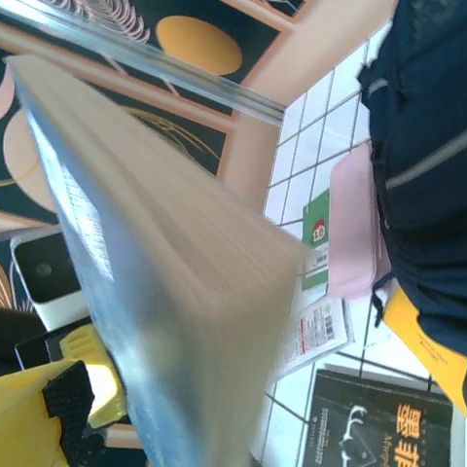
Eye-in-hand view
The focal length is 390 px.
### If this photo were rotated 180 degrees, would the black book at pixel x=376, y=428 end up left of centre?
Yes

### A person stands in front of the camera, facing it. Which of their hands, right or left, is nearer to the whitish packet at pixel x=319, y=331?
Left

